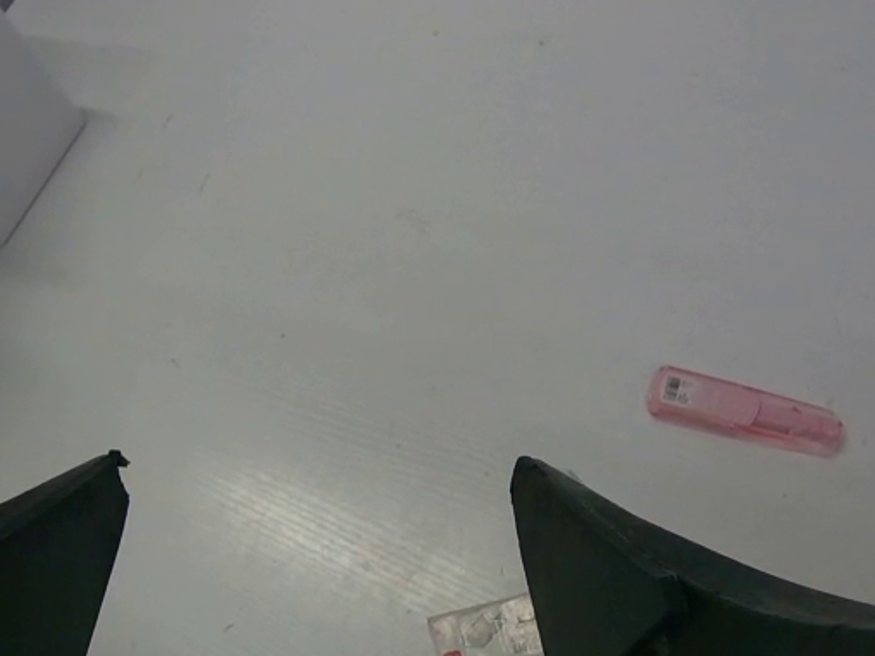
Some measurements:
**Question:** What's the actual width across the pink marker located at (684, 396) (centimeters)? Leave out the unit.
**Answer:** 2.4

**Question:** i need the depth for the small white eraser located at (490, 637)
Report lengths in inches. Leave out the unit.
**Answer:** 12.3

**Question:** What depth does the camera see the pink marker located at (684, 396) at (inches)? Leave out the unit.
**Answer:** 13.0

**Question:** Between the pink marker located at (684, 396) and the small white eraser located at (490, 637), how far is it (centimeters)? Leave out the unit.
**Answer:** 15.1

